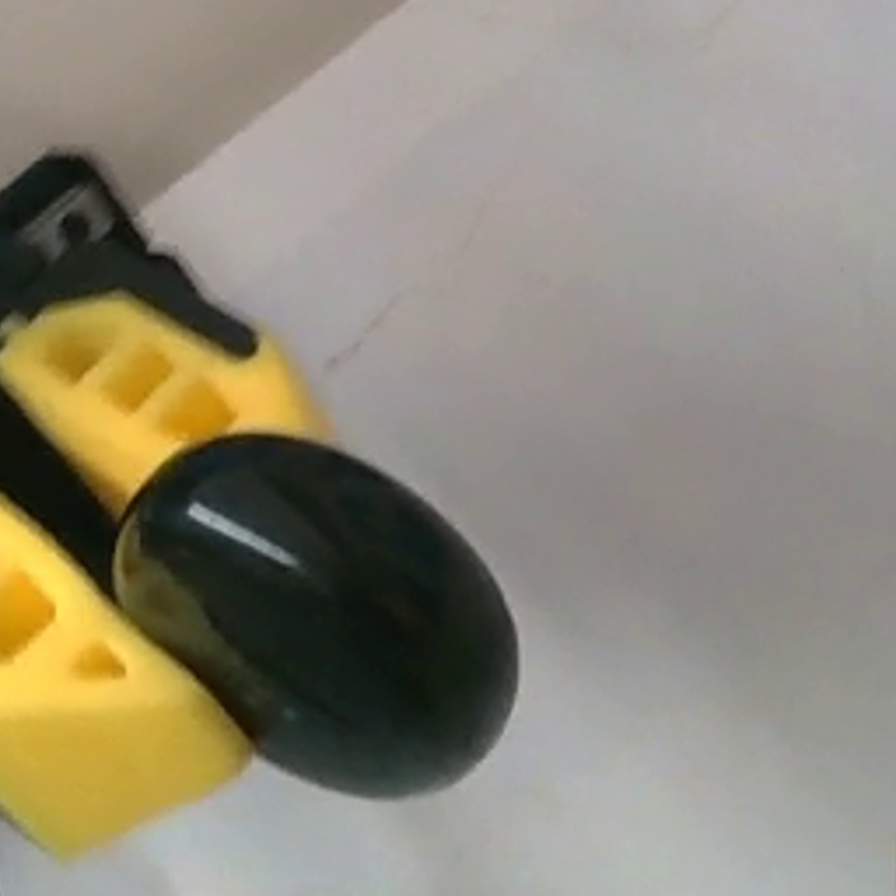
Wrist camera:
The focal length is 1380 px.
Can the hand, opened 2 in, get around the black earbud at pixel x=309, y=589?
Yes
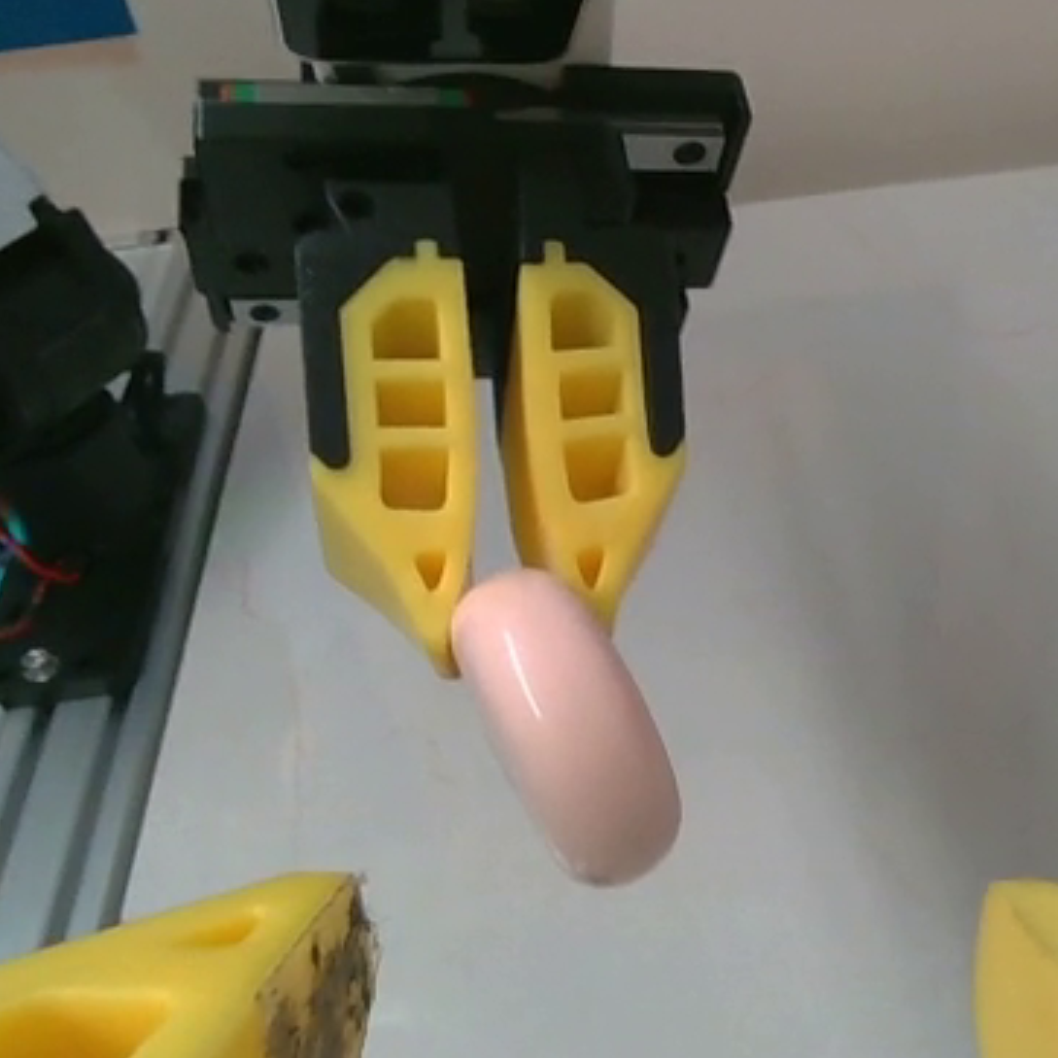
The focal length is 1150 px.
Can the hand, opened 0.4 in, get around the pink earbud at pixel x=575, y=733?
No
